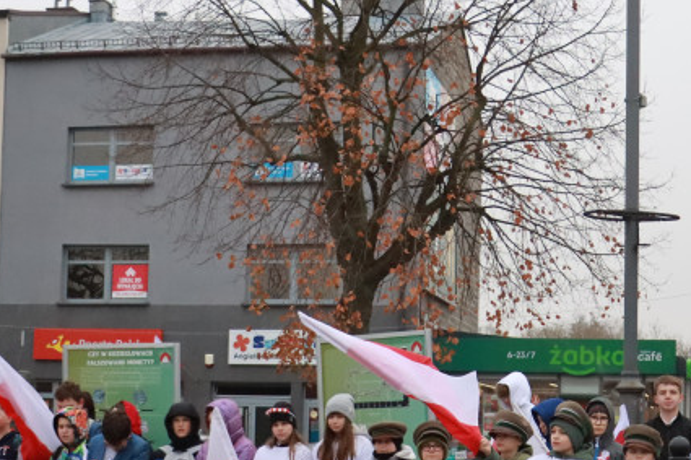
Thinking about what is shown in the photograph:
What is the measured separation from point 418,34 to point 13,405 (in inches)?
452

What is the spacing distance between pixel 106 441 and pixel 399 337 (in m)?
4.04

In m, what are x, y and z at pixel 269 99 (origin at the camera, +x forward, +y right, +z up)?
(25.98, -1.24, 2.12)

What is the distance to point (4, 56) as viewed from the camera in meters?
40.9

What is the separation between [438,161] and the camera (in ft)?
80.5

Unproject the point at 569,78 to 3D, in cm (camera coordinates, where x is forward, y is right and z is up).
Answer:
(2334, 335, 226)

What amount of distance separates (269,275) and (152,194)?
6013 mm

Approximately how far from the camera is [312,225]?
91.2 feet

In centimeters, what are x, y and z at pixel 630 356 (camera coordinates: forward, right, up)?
(1405, 258, -115)

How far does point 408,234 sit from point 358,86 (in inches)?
90.7

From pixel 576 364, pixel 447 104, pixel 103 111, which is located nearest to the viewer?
pixel 447 104

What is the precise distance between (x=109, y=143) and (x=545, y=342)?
13.9 metres

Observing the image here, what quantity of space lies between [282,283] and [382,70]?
40.9 ft

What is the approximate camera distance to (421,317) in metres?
29.3

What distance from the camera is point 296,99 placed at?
82.3 ft

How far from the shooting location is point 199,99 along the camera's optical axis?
84.1 ft

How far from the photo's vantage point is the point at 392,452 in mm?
10733

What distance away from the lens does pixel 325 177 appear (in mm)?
24506

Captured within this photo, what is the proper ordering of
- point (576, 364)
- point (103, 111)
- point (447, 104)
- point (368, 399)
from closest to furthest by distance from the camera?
point (368, 399)
point (447, 104)
point (576, 364)
point (103, 111)

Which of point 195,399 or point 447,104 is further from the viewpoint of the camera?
point 195,399

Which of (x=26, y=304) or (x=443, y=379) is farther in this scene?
(x=26, y=304)

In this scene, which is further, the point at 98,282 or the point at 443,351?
the point at 98,282

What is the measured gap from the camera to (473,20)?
76.4 feet
